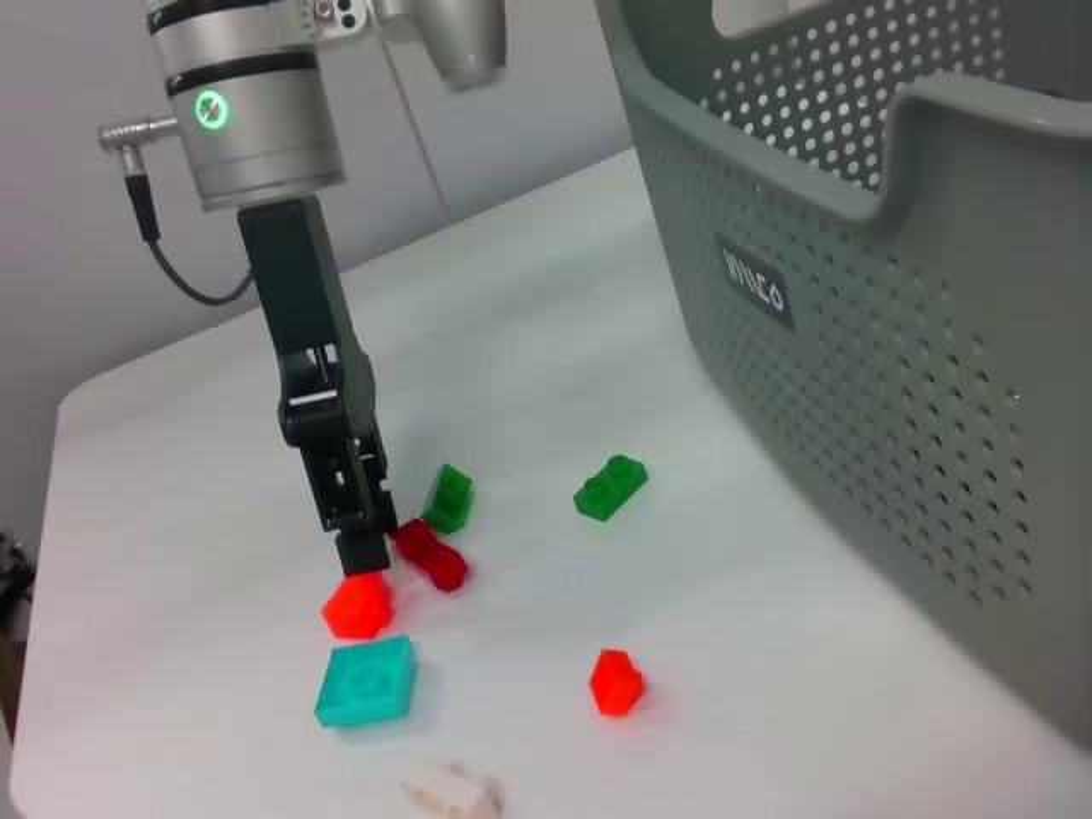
[request] is the small green block at [447, 495] more than 0.01 m across
Return JSON.
[reply] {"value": true}
[request] the spot where the small green block at [447, 495] is: what camera-relative move (left/right, up/down, forward/back) gets the bright red block at [355, 604] there? I need it in m. Count right and down and forward as positive. Return JSON.
[reply] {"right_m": 0.032, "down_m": -0.040, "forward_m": 0.052}
[request] If the dark red block at [430, 557] had to go to where the small green block at [447, 495] is, what would the move be in the camera's left/right, up/down and forward/back directions? I need it in m. Count right and down and forward as positive. Return JSON.
[reply] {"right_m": 0.003, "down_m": -0.023, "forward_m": 0.039}
